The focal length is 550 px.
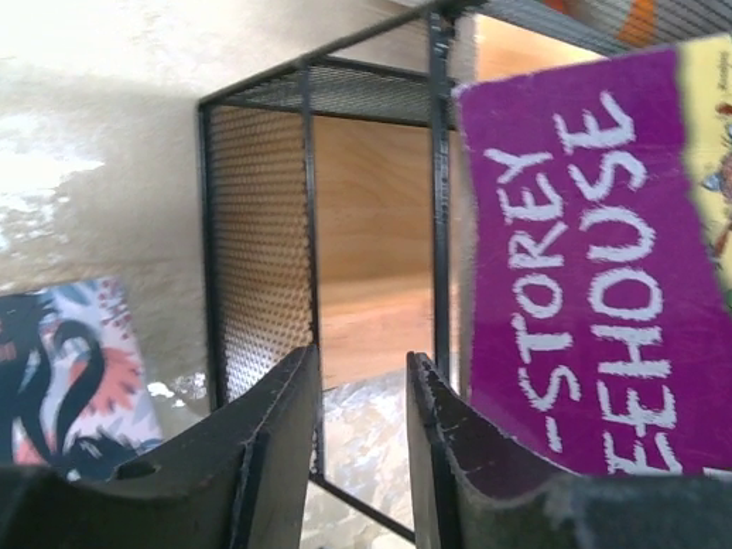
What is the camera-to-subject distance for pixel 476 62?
0.473 feet

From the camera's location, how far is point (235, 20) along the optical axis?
273mm

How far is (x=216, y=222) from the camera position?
27.0 centimetres

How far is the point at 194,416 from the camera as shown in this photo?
0.279 metres

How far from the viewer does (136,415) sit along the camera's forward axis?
22.4 cm

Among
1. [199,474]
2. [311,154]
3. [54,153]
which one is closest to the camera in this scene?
[199,474]

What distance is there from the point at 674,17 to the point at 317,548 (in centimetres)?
49.0

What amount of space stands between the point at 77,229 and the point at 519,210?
0.189 metres

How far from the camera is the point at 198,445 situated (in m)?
0.084

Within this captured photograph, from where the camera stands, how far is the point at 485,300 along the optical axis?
0.152 metres

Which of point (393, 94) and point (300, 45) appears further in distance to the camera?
point (300, 45)

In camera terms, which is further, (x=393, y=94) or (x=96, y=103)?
(x=393, y=94)

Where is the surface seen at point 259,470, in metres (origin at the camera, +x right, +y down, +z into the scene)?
(-0.016, 0.029, 0.083)

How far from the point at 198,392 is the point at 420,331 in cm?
14.4

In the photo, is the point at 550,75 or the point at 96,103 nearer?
the point at 550,75

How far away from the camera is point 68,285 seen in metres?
0.217

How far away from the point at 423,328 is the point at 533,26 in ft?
0.752

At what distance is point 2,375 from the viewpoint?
7.79 inches

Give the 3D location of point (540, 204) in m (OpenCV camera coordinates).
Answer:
(0.044, -0.017, 0.135)

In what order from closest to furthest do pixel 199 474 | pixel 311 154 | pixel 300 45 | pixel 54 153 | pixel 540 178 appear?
pixel 199 474 → pixel 540 178 → pixel 311 154 → pixel 54 153 → pixel 300 45

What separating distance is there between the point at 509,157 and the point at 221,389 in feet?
0.657

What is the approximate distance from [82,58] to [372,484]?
28.9 cm

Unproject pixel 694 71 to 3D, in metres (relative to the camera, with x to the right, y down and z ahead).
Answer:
(0.063, -0.039, 0.101)
